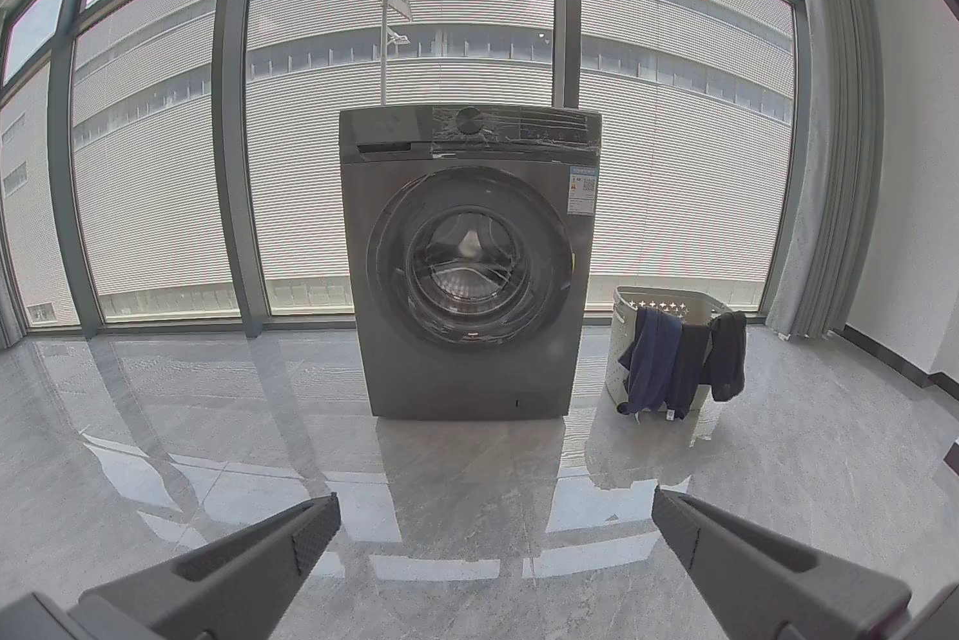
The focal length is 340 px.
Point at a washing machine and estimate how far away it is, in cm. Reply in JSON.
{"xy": [470, 206], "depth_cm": 71.6}
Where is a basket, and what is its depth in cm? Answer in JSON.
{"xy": [697, 309], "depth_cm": 107.4}
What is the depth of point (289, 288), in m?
1.532
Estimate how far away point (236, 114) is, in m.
1.106
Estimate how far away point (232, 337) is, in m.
1.436
